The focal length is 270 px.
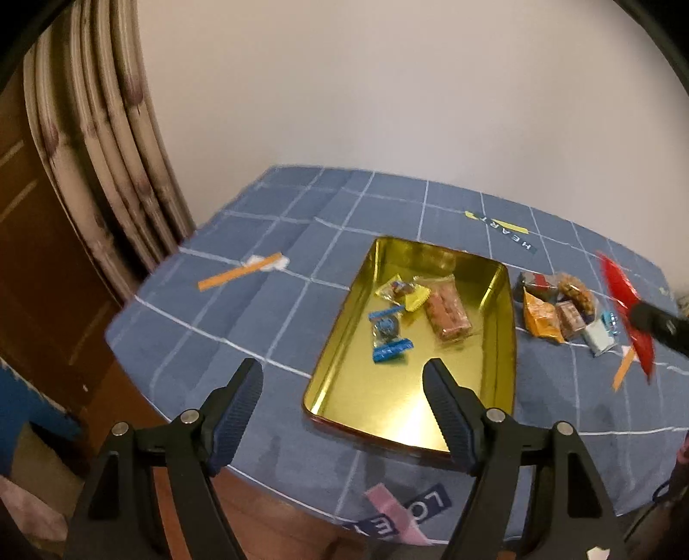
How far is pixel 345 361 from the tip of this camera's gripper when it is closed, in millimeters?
144

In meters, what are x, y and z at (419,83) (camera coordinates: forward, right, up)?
(0.384, 0.148, 0.411)

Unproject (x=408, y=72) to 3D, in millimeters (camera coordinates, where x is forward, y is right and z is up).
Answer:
(372, 127, 431)

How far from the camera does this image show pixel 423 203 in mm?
471

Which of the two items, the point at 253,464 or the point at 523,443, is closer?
the point at 523,443

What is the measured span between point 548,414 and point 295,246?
1.326 ft

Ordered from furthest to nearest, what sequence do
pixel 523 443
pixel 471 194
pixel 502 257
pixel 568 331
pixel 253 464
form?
1. pixel 471 194
2. pixel 502 257
3. pixel 568 331
4. pixel 253 464
5. pixel 523 443

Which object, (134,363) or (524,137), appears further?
(524,137)

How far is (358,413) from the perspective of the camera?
0.765 ft

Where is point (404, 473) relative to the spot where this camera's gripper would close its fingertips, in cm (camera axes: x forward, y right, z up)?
(5.9, 5.4, -12.2)

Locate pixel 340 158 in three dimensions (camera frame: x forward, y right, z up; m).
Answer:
(0.576, -0.006, 0.321)

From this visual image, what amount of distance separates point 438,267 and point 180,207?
0.986 m

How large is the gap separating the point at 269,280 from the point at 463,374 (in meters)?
0.265

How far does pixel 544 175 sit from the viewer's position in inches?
16.07

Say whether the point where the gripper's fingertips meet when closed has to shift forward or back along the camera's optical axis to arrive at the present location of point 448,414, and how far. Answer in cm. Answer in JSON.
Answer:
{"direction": "back", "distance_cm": 5.2}

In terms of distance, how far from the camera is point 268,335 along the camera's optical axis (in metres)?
0.294

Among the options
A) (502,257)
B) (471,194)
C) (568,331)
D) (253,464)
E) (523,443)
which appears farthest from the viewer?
(471,194)

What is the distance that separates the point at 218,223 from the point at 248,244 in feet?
0.388

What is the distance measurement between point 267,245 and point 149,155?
0.733 meters

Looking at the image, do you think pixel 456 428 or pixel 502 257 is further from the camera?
pixel 502 257

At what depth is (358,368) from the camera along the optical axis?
264 mm

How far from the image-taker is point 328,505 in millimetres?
176

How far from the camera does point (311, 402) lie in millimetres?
214

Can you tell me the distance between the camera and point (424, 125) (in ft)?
1.475

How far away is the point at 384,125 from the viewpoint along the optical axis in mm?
481

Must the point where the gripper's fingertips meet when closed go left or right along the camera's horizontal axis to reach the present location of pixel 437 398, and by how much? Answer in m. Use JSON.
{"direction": "right", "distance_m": 0.036}

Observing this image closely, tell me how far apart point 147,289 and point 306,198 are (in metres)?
0.347
